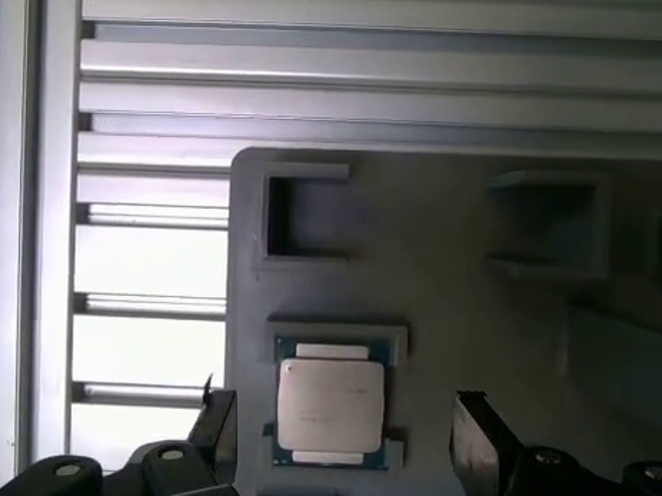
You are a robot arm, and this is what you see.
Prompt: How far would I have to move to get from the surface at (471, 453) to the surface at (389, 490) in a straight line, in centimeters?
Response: The distance from the surface at (471, 453) to the surface at (389, 490) is 12.6 centimeters.

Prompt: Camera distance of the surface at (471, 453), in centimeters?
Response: The depth of the surface at (471, 453) is 13.3 centimeters.

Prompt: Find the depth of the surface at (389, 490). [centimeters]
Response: The depth of the surface at (389, 490) is 24.5 centimeters.

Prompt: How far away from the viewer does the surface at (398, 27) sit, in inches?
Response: The estimated depth of the surface at (398, 27) from the camera is 9.5 inches.

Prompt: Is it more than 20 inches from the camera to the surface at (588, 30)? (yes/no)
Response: No

